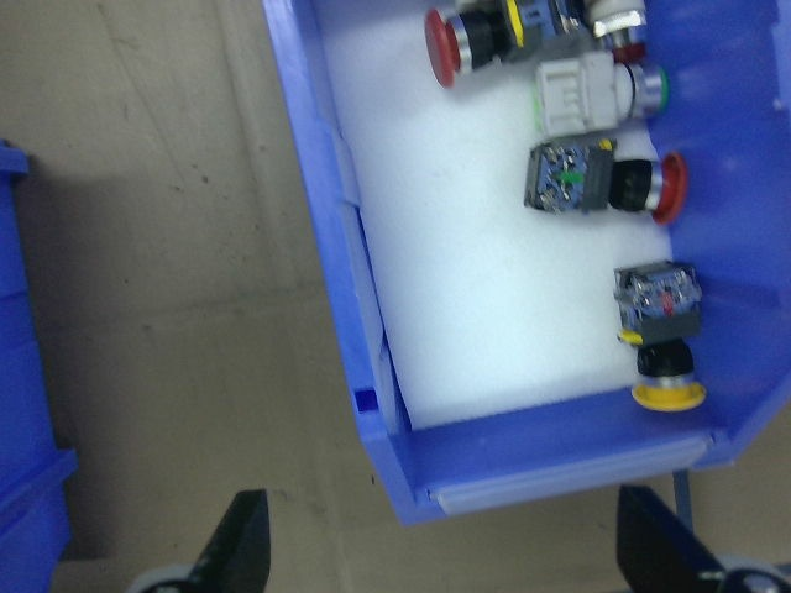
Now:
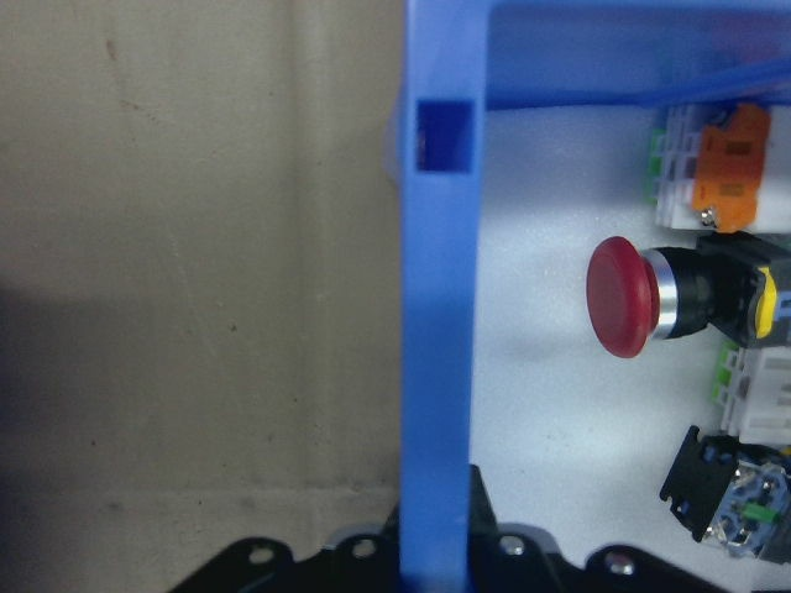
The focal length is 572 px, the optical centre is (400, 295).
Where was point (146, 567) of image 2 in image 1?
[176, 372]
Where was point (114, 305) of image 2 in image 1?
[125, 177]
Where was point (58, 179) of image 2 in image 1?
[77, 96]
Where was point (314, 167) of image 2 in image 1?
[239, 55]
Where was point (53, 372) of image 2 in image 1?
[92, 233]
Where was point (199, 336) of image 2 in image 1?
[184, 190]
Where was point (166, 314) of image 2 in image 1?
[159, 178]
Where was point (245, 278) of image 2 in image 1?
[207, 142]
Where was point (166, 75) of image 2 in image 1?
[134, 13]
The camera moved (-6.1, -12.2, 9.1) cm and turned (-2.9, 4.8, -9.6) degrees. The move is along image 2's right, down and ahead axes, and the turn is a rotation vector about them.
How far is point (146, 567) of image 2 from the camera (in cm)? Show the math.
Same point in image 1: (176, 372)
Lens distortion: small
With the camera's turn undone = (176, 372) rotated by (2.9, -4.8, 9.6) degrees = (112, 301)
Parallax in y = 301 - 567 = -266 px
Pixels from centre = 301 - 295 = 6 px
Depth = (focal length * move down - pixels from centre * move ahead) / parallax = (572 * (-12.2) - 6 * 9.1) / (-266) = (-6978.4 - 54.6) / (-266) = -7033 / (-266) = 26.4 cm
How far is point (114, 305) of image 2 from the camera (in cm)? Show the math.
Same point in image 1: (125, 177)
Lens distortion: small
With the camera's turn undone = (125, 177) rotated by (2.9, -4.8, 9.6) degrees = (87, 89)
Parallax in y = 89 - 305 = -216 px
Pixels from centre = 89 - 295 = -206 px
Depth = (focal length * move down - pixels from centre * move ahead) / parallax = (572 * (-12.2) - (-206) * 9.1) / (-216) = (-6978.4 - (-1874.6)) / (-216) = -5103.8 / (-216) = 23.6 cm
